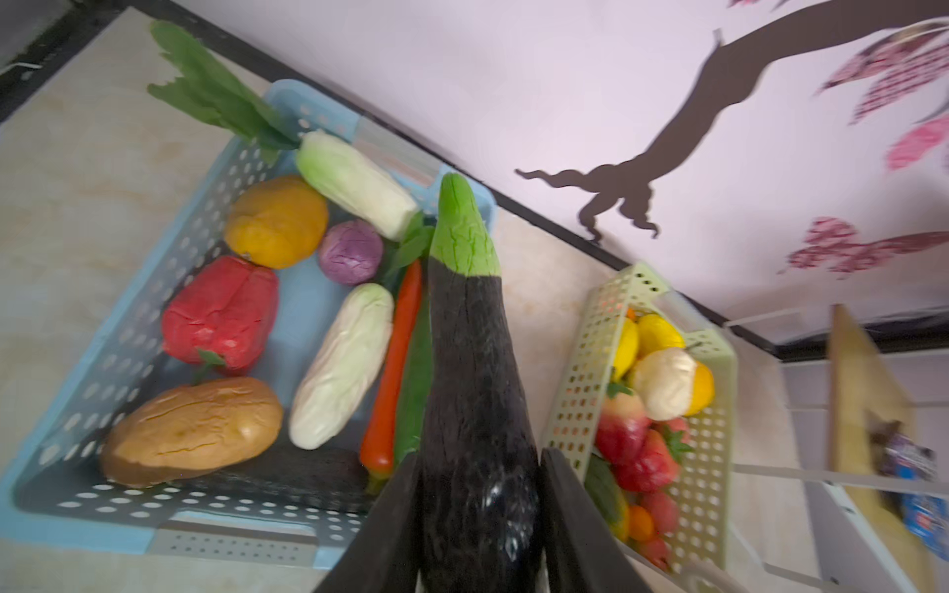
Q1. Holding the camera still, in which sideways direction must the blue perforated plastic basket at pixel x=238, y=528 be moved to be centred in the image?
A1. right

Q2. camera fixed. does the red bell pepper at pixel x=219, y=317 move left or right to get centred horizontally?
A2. right

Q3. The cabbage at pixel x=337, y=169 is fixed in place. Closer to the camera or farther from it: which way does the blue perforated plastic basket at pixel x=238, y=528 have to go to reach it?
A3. farther

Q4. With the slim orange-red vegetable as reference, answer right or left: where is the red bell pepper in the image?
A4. left

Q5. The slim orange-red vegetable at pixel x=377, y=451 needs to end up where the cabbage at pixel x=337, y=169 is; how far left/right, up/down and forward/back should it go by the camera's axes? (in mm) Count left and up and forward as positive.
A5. (+44, +205, +35)

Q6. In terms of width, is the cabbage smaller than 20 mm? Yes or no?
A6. No

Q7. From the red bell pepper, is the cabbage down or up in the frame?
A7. up

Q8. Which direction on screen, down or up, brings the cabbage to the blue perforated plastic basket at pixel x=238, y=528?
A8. down

